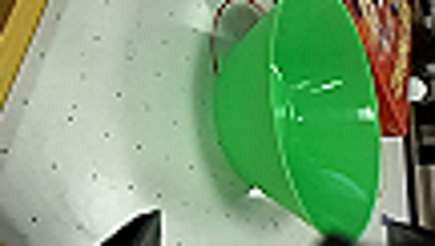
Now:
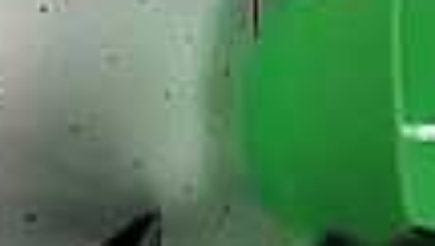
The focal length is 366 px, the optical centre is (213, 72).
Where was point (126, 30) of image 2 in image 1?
[152, 93]
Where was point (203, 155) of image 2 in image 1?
[197, 149]
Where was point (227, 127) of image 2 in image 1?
[207, 131]
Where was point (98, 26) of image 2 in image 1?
[140, 94]
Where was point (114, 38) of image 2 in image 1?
[148, 98]
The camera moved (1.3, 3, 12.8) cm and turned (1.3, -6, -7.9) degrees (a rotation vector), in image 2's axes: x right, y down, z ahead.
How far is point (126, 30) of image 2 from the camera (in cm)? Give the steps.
In image 1: (152, 93)
Lens distortion: small
Without the rotation = (152, 93) rotated by (-1.3, 6, 7.9) degrees = (188, 95)
Disparity in y = 95 − 30 = 65 px
Pixels from centre = 95 − 72 = 23 px
Depth = (focal length × move down − pixels from centre × move ahead) ÷ disparity = (366 × 3 − 23 × 12.8) ÷ 65 = (1098 − 294.4) ÷ 65 = 803.6 ÷ 65 = 12.4 cm
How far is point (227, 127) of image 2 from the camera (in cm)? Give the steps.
In image 1: (207, 131)
Lens distortion: small
Without the rotation = (207, 131) rotated by (-1.3, 6, 7.9) degrees = (237, 141)
Disparity in y = 141 − 127 = 14 px
Pixels from centre = 141 − 72 = 69 px
Depth = (focal length × move down − pixels from centre × move ahead) ÷ disparity = (366 × 3 − 69 × 12.8) ÷ 14 = (1098 − 883.2) ÷ 14 = 214.8 ÷ 14 = 15.3 cm
